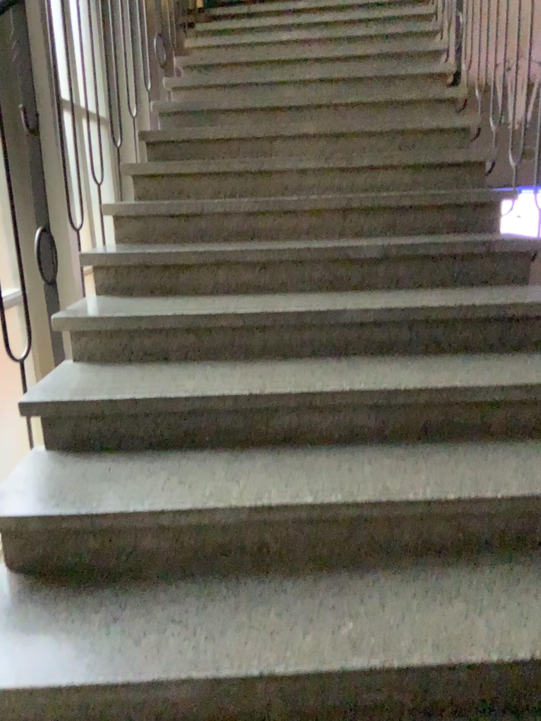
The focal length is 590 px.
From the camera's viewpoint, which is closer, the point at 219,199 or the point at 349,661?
the point at 349,661

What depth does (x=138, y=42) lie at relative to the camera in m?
3.03

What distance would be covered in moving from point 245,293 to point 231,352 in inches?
12.0

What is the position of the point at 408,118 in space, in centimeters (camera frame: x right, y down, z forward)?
(70, -118, 299)

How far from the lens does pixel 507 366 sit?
69.1 inches

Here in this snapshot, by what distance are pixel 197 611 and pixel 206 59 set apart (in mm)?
3432

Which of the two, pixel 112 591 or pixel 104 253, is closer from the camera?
pixel 112 591

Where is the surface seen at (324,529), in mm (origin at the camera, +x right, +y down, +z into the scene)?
(125, 405, 1356)

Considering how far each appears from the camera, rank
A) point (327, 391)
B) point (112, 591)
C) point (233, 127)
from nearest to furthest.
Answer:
point (112, 591) → point (327, 391) → point (233, 127)

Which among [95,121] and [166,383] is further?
[95,121]

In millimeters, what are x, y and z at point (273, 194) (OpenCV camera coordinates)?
(17, -661, 2475)

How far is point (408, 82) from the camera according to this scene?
3273mm

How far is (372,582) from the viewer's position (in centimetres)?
130

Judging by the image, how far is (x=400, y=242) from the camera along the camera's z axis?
2119 millimetres

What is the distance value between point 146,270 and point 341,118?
1.51 metres

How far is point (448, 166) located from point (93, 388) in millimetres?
1864

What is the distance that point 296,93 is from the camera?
3287mm

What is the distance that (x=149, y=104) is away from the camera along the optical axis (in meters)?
3.18

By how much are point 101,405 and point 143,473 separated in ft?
0.71

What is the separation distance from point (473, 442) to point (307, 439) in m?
0.46

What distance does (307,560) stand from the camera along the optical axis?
1375 millimetres

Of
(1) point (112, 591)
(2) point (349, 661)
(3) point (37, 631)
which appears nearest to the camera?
(2) point (349, 661)

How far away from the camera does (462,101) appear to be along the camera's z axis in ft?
10.0
